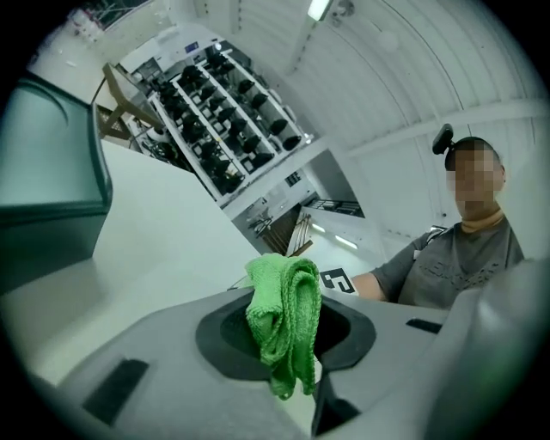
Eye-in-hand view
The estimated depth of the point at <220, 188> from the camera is 1514mm.
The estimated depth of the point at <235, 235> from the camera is 519mm.
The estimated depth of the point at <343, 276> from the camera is 209mm.
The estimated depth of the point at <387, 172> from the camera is 1770mm.
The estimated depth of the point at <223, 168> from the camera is 1339mm.
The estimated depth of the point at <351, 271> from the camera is 3701mm.
